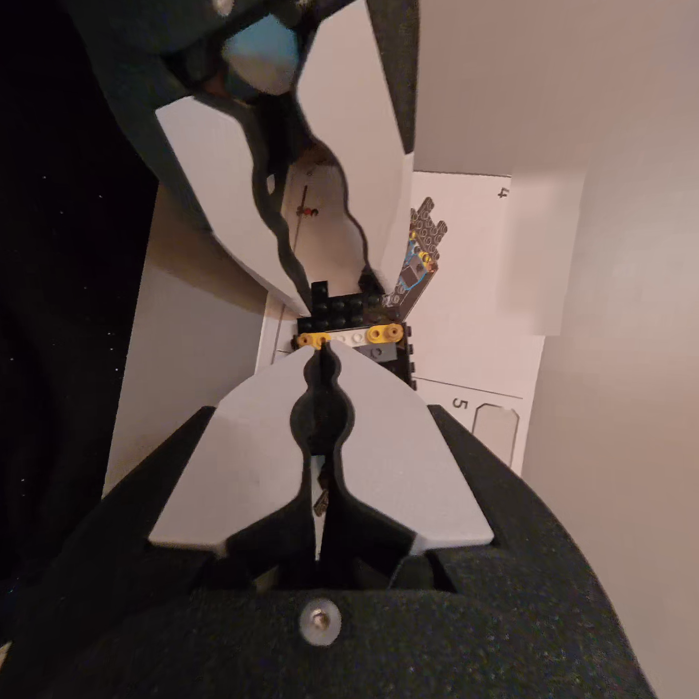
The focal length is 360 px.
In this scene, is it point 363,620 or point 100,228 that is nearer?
point 363,620

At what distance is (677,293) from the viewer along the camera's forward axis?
159mm

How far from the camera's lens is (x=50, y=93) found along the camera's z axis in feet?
0.58

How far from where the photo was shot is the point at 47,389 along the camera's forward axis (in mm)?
177

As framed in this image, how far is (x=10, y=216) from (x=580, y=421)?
0.27 metres

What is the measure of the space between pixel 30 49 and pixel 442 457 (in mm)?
254

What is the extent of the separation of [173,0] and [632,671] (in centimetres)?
16.9

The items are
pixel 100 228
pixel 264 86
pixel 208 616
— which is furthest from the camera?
pixel 100 228

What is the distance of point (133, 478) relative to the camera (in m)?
0.07

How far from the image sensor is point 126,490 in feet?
0.22

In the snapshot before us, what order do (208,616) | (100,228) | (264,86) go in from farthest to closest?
(100,228) → (264,86) → (208,616)

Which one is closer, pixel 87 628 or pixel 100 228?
pixel 87 628

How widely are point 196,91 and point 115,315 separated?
126 mm

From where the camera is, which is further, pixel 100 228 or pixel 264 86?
pixel 100 228

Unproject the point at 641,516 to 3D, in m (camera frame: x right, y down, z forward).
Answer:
(0.120, 0.070, 0.151)

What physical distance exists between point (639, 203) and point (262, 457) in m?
0.18

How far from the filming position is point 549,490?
15.7 centimetres

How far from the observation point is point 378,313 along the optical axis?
166 mm

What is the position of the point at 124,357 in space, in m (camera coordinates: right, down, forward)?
(-0.127, 0.006, 0.192)

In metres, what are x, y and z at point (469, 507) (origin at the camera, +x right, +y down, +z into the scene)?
(0.023, 0.031, 0.069)

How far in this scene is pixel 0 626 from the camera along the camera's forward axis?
0.22m

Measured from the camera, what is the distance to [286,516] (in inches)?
2.58

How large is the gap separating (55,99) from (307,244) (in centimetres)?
14.5
